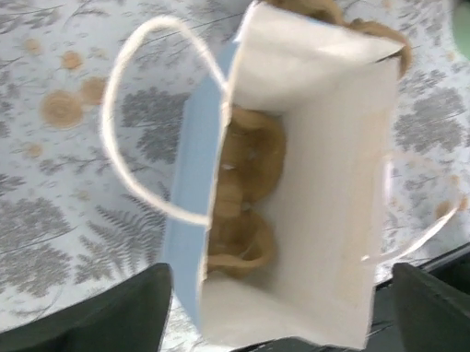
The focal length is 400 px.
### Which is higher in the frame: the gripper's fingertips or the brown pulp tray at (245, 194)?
The brown pulp tray at (245, 194)

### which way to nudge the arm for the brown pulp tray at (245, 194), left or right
Left

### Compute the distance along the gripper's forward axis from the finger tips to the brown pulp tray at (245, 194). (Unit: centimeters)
24.5 cm

